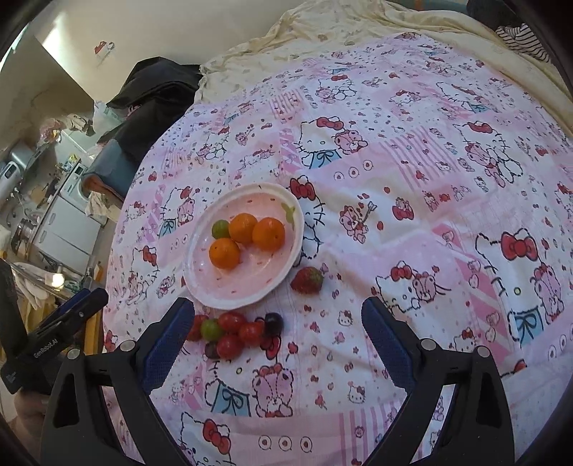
Which would take more copies to span the length of a table: the strawberry @ <307, 282> or the plate @ <217, 288>?
=> the strawberry
Would the green fruit @ <219, 230> need a longer hook than the strawberry @ <307, 282> to pull it in to the camera?
=> yes
Which way, left or right in the camera's view, would the green fruit @ <219, 230> move if kicked on the side turned away from the strawberry @ <307, 282>?
=> right
Moving the pink cover @ <428, 175> the least distance sideways to touch a side border, which border, right or left, would it touch?
=> right
Along a one-metre shelf, which could you line up fewer of, end to end: the plate @ <217, 288> or the strawberry @ <307, 282>?
=> the plate
Suppose the green fruit @ <219, 230> and the strawberry @ <307, 282> switched positions. On which side of the strawberry @ <307, 282> would the green fruit @ <219, 230> then be, left or right?
=> right
